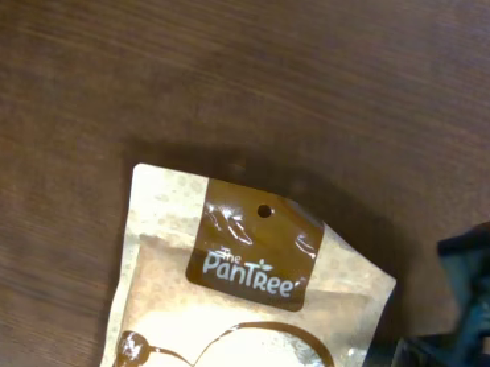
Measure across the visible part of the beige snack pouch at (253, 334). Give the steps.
Actual size ≈ 15.0 cm
Endpoints: (113, 306), (364, 357)
Size in the image = sqrt((364 - 113)^2 + (357 - 306)^2) = 256 px
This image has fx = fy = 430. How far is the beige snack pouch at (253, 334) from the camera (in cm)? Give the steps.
Depth = focal length * actual size / size in the image = 430 * 15.0 / 256 = 25.2 cm
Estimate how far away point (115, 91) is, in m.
0.278
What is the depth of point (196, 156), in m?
0.276
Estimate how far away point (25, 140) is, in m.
0.278
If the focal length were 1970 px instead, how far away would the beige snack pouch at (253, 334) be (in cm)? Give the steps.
Depth = focal length * actual size / size in the image = 1970 * 15.0 / 256 = 115.4 cm
